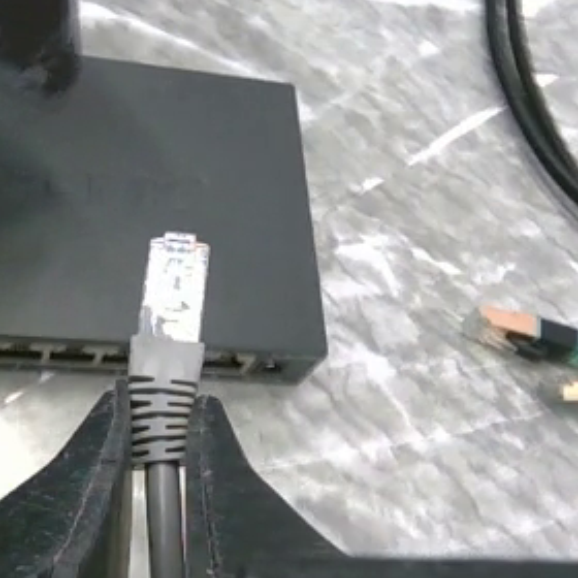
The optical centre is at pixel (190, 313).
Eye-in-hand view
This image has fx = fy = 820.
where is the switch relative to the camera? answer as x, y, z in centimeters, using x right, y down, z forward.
(-4.6, -4.1, 23.6)
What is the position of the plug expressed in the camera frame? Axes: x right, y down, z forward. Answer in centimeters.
(-0.3, -0.5, 14.8)
